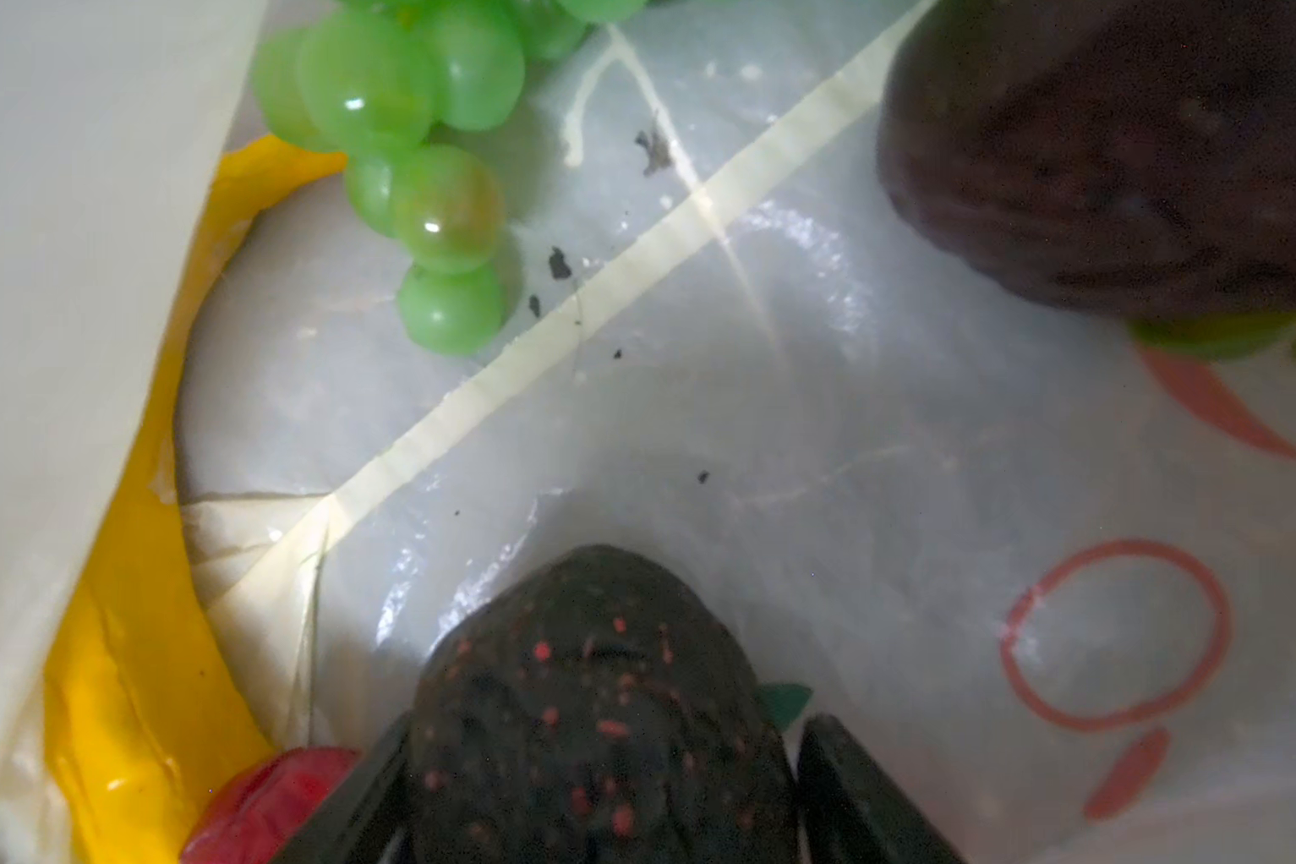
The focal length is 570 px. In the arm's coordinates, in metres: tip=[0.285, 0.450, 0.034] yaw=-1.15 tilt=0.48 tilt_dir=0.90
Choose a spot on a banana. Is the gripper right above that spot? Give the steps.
Banana: at (132, 609)
Spot straight below the gripper: (612, 740)
Offset right in the picture ≈ -0.097 m
Offset up in the picture ≈ 0.014 m
Picture right, in the arm's axes = (cos(yaw), sin(yaw)) = (cos(-1.15), sin(-1.15)) = (0.408, -0.913)
Picture up, in the arm's axes = (-sin(yaw), cos(yaw)) = (0.913, 0.408)
Move = offset right × picture right + offset up × picture up = -0.097 × (0.408, -0.913) + 0.014 × (0.913, 0.408) = (-0.027, 0.094) m
Target = tip + move = (0.285, 0.450) + (-0.027, 0.094) = (0.258, 0.544) m
Length of the move = √((-0.027)² + 0.094²) = 0.098 m
Lined up (within 0.02 m)? 0.098 ≥ 0.02, so no
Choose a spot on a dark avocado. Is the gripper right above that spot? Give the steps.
Dark avocado: at (597, 662)
Spot straight below the gripper: (612, 740)
Offset right in the picture ≈ 0.002 m
Offset up in the picture ≈ 0.020 m
Picture right, in the arm's axes = (cos(yaw), sin(yaw)) = (cos(-1.15), sin(-1.15)) = (0.408, -0.913)
Picture up, in the arm's axes = (-sin(yaw), cos(yaw)) = (0.913, 0.408)
Move = offset right × picture right + offset up × picture up = 0.002 × (0.408, -0.913) + 0.020 × (0.913, 0.408) = (0.019, 0.006) m
Target = tip + move = (0.285, 0.450) + (0.019, 0.006) = (0.304, 0.456) m
Length of the move = √(0.019² + 0.006²) = 0.01992 m
Lined up (within 0.02 m)? 0.01992 < 0.02, so yes
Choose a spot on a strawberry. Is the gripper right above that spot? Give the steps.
Strawberry: at (254, 804)
Spot straight below the gripper: (612, 740)
Offset right in the picture ≈ -0.062 m
Offset up in the picture ≈ -0.013 m
Picture right, in the arm's axes = (cos(yaw), sin(yaw)) = (cos(-1.15), sin(-1.15)) = (0.408, -0.913)
Picture up, in the arm's axes = (-sin(yaw), cos(yaw)) = (0.913, 0.408)
Move = offset right × picture right + offset up × picture up = -0.062 × (0.408, -0.913) + (-0.013) × (0.913, 0.408) = (-0.037, 0.051) m
Target = tip + move = (0.285, 0.450) + (-0.037, 0.051) = (0.248, 0.501) m
Length of the move = √((-0.037)² + 0.051²) = 0.063 m
Lined up (within 0.02 m)? 0.063 ≥ 0.02, so no
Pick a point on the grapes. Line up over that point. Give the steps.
Grapes: at (405, 74)
Spot straight below the gripper: (612, 740)
Offset right in the picture ≈ -0.026 m
Offset up in the picture ≈ 0.096 m
Picture right, in the arm's axes = (cos(yaw), sin(yaw)) = (cos(-1.15), sin(-1.15)) = (0.408, -0.913)
Picture up, in the arm's axes = (-sin(yaw), cos(yaw)) = (0.913, 0.408)
Move = offset right × picture right + offset up × picture up = -0.026 × (0.408, -0.913) + 0.096 × (0.913, 0.408) = (0.077, 0.063) m
Target = tip + move = (0.285, 0.450) + (0.077, 0.063) = (0.362, 0.513) m
Length of the move = √(0.077² + 0.063²) = 0.099 m
Already lined up (within 0.02 m)? 0.099 ≥ 0.02, so no
